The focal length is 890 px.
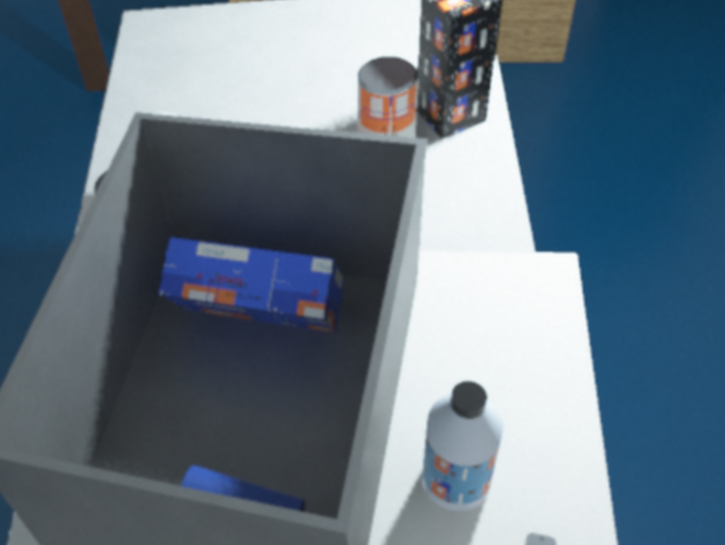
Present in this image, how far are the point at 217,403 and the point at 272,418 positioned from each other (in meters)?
0.062

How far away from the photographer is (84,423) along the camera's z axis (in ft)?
2.833

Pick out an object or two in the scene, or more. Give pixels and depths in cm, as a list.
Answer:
- bottle (461,447): 78.6 cm

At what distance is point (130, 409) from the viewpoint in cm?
93.7

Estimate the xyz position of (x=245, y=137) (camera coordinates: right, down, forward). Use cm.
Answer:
(-11.9, -13.7, 90.0)

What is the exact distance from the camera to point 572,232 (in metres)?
2.306

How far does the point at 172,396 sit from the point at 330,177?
0.288 meters

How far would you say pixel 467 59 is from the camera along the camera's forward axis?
43.55 inches

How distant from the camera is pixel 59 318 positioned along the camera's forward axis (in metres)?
0.774

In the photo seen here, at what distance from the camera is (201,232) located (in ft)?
3.393

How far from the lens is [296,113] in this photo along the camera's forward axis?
4.037 feet

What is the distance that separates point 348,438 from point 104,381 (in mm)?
258

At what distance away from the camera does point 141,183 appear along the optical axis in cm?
92.9

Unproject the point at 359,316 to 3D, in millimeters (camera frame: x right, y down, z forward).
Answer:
(-4, 49, 1012)
